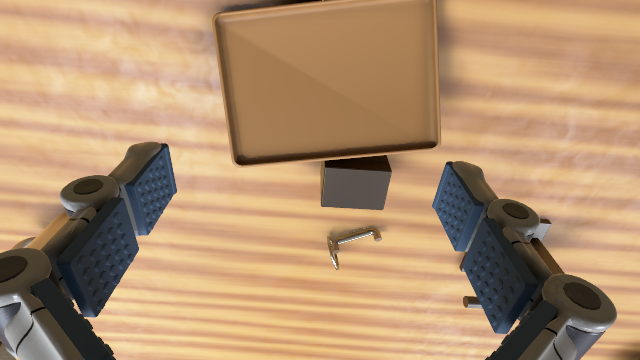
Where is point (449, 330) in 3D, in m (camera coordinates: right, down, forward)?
(0.270, 0.313, 0.722)

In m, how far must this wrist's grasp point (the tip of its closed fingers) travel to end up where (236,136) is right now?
0.285

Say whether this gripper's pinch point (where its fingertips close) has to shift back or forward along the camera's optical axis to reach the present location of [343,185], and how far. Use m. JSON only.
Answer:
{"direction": "forward", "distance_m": 0.278}

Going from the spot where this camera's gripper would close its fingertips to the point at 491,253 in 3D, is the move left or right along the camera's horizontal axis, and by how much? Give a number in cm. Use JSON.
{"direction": "right", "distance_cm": 5.5}

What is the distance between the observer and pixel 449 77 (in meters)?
0.426

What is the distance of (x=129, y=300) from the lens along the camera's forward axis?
2.169ft

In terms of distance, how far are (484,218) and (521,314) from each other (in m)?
0.029

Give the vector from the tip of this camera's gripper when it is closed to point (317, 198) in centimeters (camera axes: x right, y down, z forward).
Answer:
(0.1, 3.0, 38.8)

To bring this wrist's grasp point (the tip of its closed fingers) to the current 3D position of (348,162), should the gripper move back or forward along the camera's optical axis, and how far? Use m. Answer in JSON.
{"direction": "forward", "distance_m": 0.275}

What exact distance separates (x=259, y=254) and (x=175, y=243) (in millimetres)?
140

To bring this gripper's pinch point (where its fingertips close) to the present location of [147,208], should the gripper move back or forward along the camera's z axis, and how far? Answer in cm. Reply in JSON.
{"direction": "back", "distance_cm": 2.4}

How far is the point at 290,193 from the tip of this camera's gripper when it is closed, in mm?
385

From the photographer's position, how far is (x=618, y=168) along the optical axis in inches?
19.73

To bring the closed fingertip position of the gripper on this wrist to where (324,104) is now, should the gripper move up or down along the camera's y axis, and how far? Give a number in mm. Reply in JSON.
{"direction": "up", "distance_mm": 84}

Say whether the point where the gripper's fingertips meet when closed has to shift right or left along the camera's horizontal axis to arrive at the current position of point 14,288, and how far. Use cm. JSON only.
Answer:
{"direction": "left", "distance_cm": 6.0}

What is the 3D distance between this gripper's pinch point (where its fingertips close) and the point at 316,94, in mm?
270

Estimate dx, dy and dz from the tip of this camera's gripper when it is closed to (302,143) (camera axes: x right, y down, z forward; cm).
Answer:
(-1.6, -4.1, 26.4)

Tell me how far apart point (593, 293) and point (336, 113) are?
33.3cm

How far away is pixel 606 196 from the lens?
52.9 cm

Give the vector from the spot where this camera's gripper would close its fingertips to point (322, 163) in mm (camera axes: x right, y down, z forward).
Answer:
(8, -20, 315)
